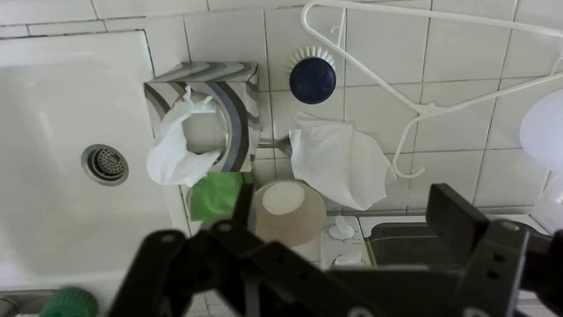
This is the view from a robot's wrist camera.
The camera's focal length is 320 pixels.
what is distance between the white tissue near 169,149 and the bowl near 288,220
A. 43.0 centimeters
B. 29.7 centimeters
B. 29.7 centimeters
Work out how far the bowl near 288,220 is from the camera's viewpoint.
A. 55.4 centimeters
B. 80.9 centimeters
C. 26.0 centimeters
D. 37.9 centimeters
A. 55.4 centimeters
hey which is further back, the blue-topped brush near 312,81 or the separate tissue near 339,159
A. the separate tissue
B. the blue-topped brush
A. the separate tissue
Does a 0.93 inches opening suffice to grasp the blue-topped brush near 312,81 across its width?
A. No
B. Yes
A. No
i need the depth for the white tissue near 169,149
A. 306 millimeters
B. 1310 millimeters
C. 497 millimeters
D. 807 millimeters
A. 306 millimeters
